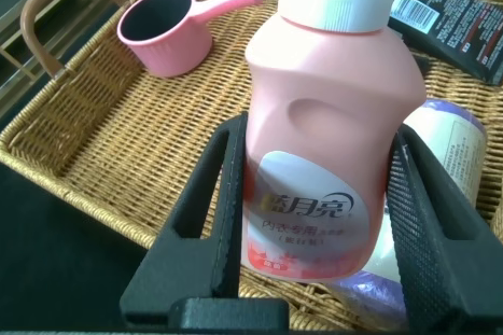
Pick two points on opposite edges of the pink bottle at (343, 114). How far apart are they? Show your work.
True size ≈ 4.2 cm
Opposite edges: (249, 113), (406, 115)
Apparent size = √((406 - 249)² + (115 - 113)²) = 157 px
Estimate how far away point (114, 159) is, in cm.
33.6
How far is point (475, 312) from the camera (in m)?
0.063
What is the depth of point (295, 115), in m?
0.088
